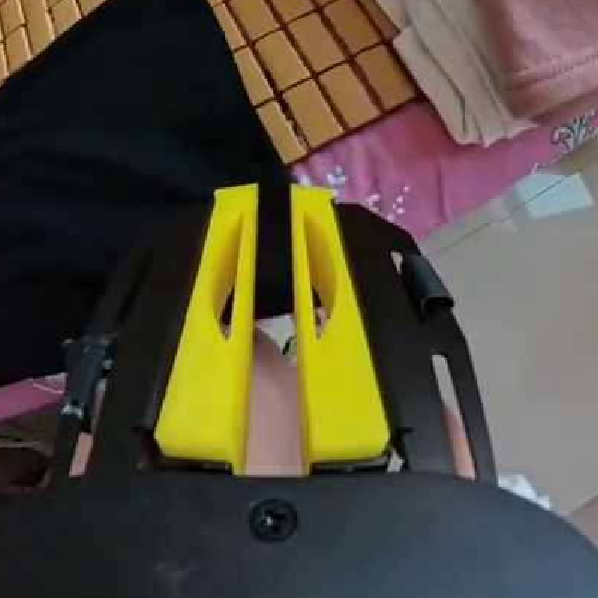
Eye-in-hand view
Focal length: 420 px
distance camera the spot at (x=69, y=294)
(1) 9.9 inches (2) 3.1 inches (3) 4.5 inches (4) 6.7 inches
(1)

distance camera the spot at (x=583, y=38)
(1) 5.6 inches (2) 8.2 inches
(1)

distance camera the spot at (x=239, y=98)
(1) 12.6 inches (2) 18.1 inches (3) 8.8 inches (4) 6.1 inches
(3)

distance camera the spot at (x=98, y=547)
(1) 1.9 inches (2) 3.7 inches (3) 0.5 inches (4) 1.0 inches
(1)

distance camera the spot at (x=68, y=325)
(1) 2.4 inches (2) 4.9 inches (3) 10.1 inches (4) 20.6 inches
(3)

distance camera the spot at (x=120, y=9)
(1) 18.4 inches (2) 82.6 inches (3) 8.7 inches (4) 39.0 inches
(3)

